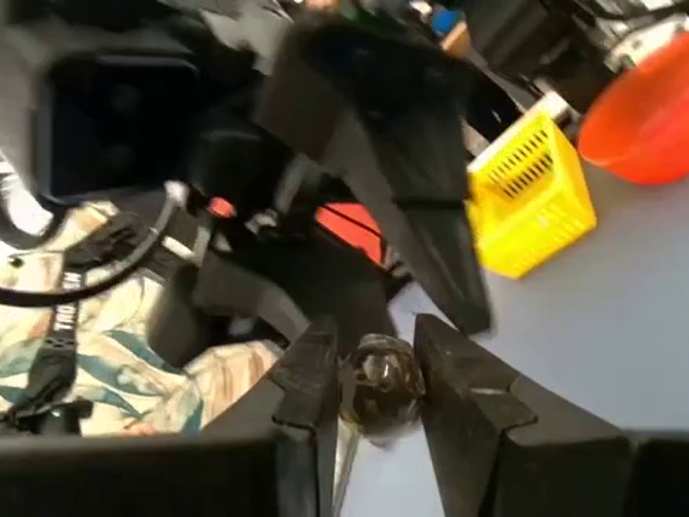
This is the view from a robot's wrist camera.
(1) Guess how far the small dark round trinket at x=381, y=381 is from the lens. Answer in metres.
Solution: Estimated at 0.090 metres.
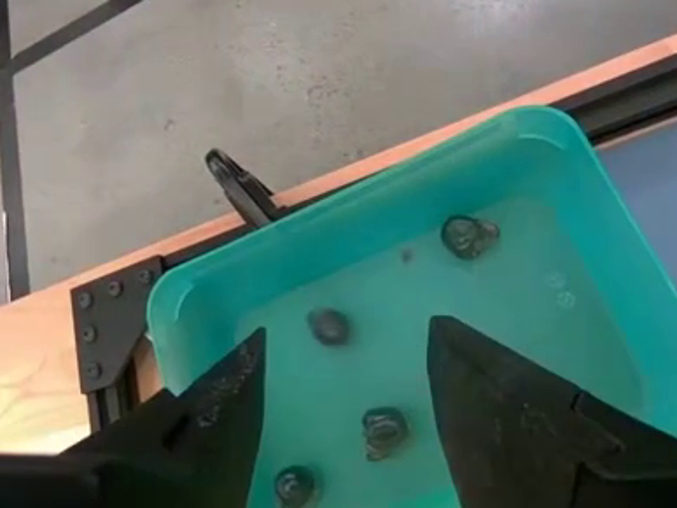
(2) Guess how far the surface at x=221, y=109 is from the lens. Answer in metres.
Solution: Estimated at 1.319 metres.
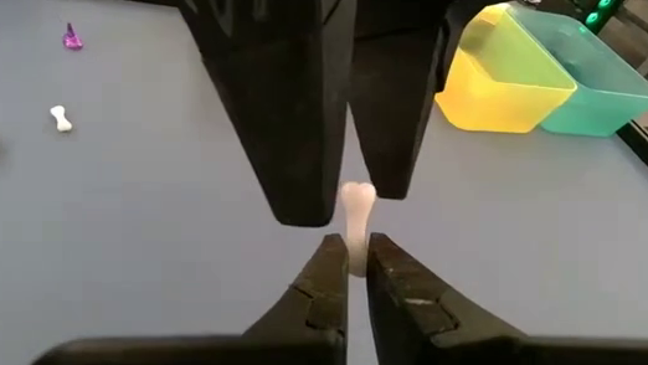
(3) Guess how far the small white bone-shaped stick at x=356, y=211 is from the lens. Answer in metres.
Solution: Estimated at 0.111 metres.
